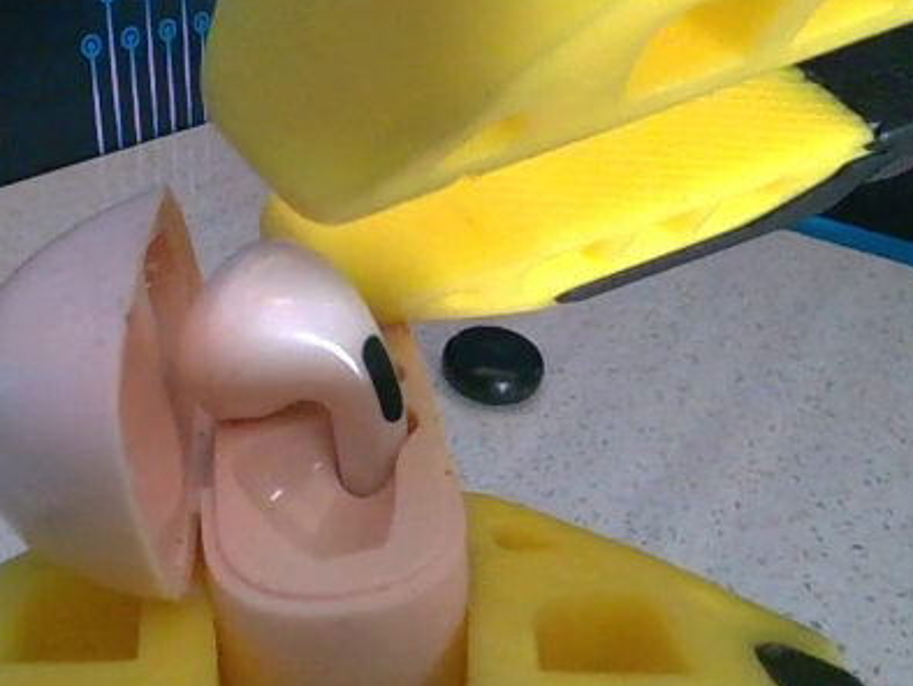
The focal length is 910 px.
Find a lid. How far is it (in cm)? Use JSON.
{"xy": [84, 443], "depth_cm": 5.8}
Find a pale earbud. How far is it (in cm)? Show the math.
Position in the image: (279, 334)
Endpoints: (197, 299), (405, 412)
Size in pixels = √((405 - 197)² + (412 - 299)²) = 237 px
True size ≈ 2.0 cm
Distance = focal length · true size / size in pixels = 910 · 2.0 / 237 = 7.7 cm
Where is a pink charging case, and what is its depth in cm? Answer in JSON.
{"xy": [337, 585], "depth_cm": 6.1}
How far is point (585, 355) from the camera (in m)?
0.468
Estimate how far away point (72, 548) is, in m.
0.061
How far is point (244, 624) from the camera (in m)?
0.062
